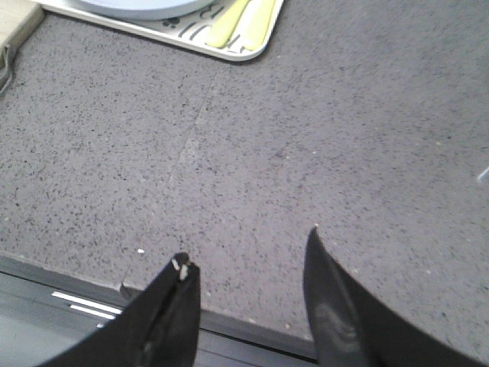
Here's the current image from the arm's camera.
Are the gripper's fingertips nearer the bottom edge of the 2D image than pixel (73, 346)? no
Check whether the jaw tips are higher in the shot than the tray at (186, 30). no
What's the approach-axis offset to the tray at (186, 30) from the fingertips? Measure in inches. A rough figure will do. 13
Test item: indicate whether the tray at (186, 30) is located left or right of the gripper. left
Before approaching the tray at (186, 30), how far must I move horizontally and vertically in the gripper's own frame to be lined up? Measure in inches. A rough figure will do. 3 to the left; 3 up
